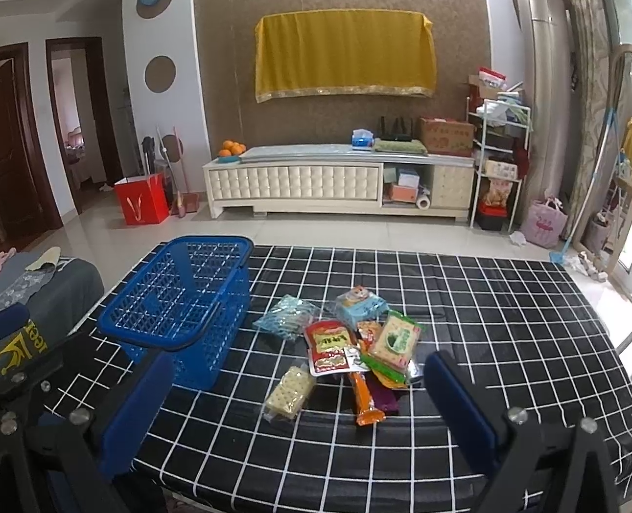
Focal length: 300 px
The estimated depth of point (380, 345) from the camera is 40.4 centimetres.
Relative to the camera, point (138, 402) sits at a depth of 7.4 centimetres.
The distance from point (286, 343) to point (208, 141) is 207.7 centimetres.
The depth gap between point (390, 445) and the farther point (503, 387) is 4.9 centimetres.
Along the camera's viewing axis, point (208, 141) is 209.3 centimetres out.
Comparing point (45, 242) and point (286, 343), the more distant object is point (45, 242).
